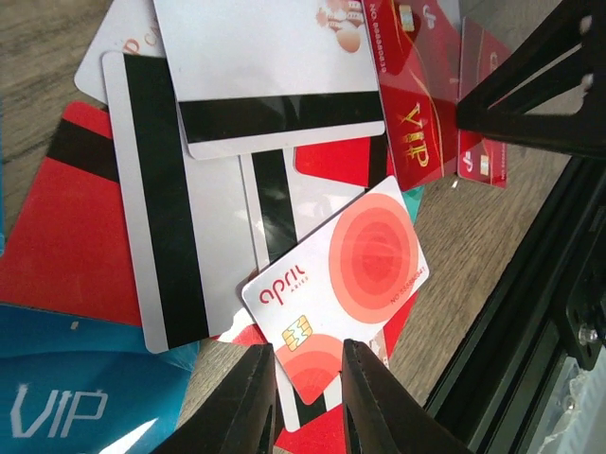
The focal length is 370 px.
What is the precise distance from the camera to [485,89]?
0.17 metres

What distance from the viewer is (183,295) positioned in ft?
0.37

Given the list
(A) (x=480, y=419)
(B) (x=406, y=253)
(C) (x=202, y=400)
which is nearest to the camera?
(C) (x=202, y=400)

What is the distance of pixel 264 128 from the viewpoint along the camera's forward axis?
12.7 centimetres

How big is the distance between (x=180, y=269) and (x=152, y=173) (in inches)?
1.15

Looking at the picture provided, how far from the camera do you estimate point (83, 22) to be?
98mm

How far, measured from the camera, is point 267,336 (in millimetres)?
128

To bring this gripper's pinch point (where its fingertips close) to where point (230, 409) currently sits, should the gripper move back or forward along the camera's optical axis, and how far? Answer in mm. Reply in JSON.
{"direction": "back", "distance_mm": 34}

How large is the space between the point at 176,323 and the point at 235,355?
0.077 ft

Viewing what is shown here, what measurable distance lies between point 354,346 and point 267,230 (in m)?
0.05

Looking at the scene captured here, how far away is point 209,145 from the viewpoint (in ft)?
0.38

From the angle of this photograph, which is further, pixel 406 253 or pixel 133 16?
pixel 406 253

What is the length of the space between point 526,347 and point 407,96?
0.580 ft

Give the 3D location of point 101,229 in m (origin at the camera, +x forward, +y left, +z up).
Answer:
(0.101, 0.056, 0.000)

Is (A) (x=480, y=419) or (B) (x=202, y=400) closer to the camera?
(B) (x=202, y=400)

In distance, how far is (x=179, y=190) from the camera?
11.1 cm

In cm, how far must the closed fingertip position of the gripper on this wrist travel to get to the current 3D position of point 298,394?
4.8

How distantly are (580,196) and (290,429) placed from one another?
0.28m

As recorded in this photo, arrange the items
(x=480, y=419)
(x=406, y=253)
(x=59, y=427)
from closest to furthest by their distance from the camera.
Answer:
(x=59, y=427), (x=406, y=253), (x=480, y=419)

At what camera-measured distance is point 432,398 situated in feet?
0.61

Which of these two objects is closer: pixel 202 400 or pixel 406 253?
pixel 202 400

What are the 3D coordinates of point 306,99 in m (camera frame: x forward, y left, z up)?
(0.137, 0.000, 0.048)

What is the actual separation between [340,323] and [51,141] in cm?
11.2

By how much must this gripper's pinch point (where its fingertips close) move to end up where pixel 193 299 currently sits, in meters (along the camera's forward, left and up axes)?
(0.018, 0.035, 0.014)

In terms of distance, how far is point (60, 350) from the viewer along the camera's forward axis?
9.5 cm

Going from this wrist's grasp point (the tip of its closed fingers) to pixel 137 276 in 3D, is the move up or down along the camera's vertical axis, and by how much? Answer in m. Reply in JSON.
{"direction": "up", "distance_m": 0.022}

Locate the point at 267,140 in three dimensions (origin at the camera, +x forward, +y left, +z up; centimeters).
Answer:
(12.8, 1.4, 3.1)
